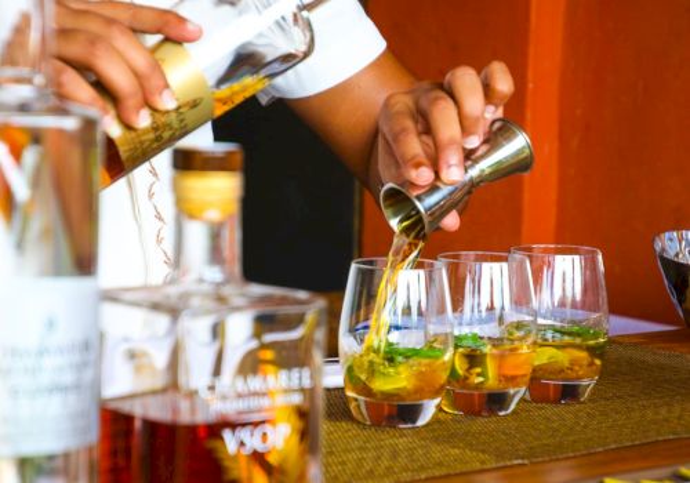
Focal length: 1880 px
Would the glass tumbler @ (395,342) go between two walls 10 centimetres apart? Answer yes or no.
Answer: Yes
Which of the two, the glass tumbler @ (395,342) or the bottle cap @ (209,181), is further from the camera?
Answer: The glass tumbler is the more distant one.
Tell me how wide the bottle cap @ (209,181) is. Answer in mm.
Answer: Roughly 34 millimetres.
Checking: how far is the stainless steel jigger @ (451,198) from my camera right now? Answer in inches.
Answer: The camera is 46.9 inches from the stainless steel jigger @ (451,198).
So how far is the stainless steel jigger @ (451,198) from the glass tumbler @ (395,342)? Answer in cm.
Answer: roughly 11.5 centimetres
